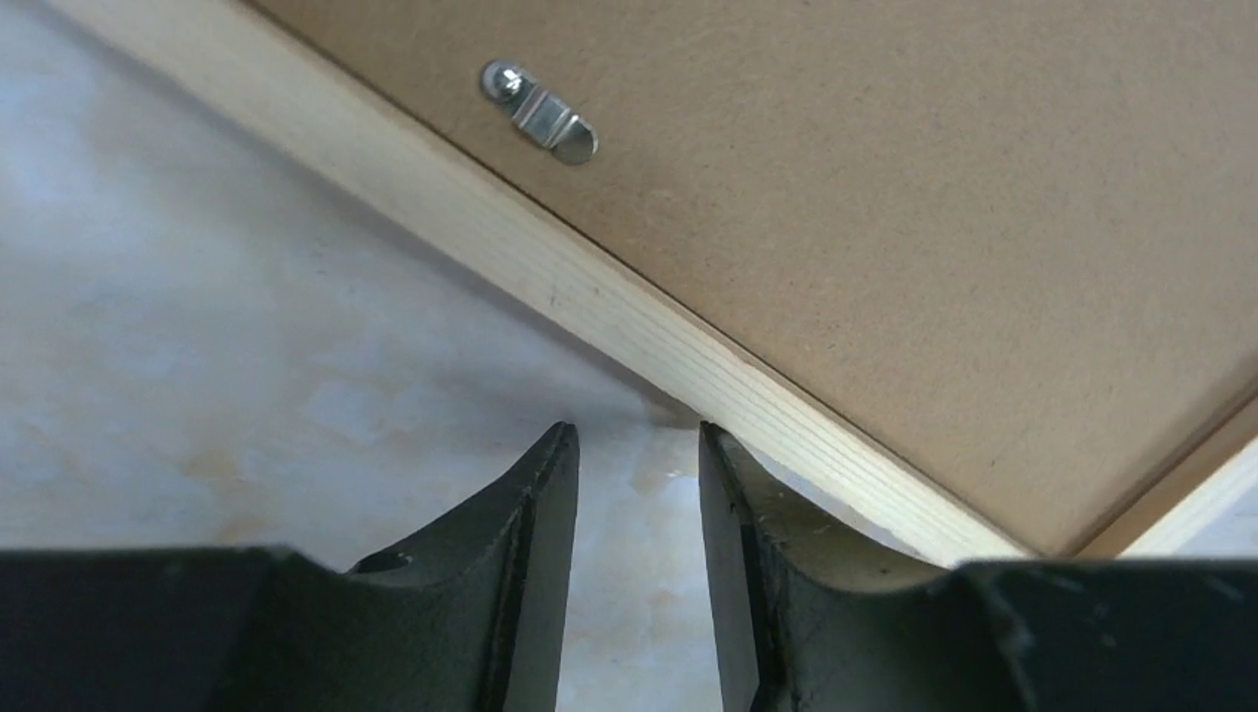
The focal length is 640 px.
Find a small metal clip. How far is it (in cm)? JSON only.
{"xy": [543, 117], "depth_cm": 12.3}
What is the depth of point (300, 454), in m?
0.145
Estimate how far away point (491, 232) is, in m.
0.128
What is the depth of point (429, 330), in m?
0.137
